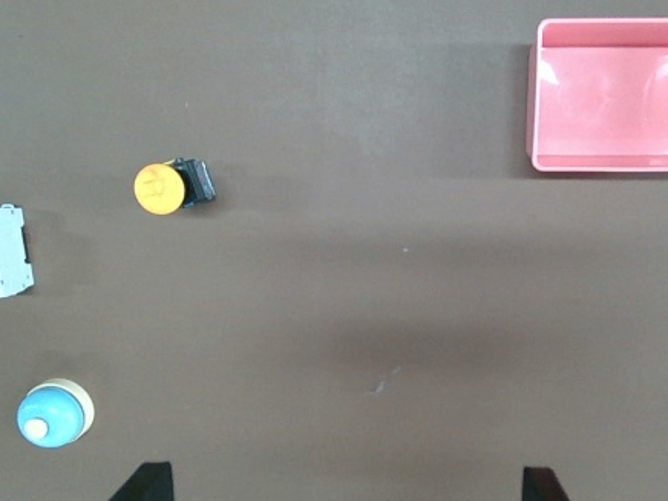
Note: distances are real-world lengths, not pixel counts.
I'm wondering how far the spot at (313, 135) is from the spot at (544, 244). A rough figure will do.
Approximately 226 mm.
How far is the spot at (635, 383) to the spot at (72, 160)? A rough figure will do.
Approximately 556 mm.
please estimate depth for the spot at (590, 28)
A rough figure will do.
Approximately 431 mm.
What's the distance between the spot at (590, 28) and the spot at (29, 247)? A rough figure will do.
Approximately 524 mm.
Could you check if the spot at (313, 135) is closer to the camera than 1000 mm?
Yes.
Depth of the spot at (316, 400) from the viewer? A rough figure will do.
Approximately 572 mm.
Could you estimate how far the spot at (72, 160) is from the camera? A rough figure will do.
Approximately 559 mm.
